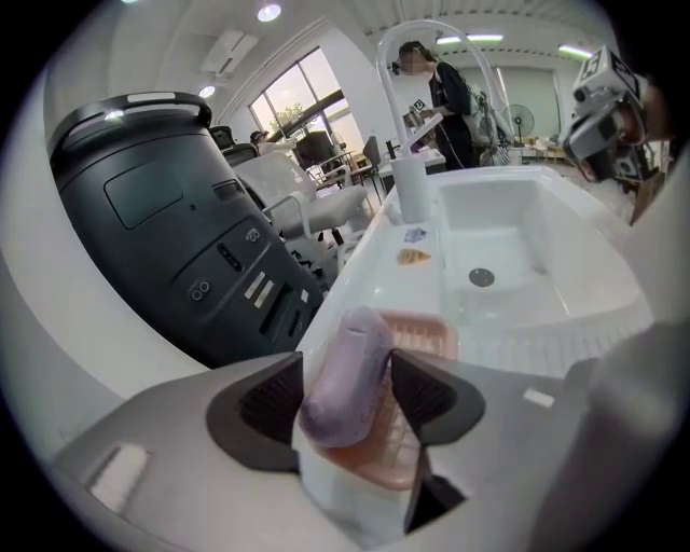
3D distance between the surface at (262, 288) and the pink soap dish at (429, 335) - 45.5 cm
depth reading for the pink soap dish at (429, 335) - 11.7 cm
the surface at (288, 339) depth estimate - 47.4 cm
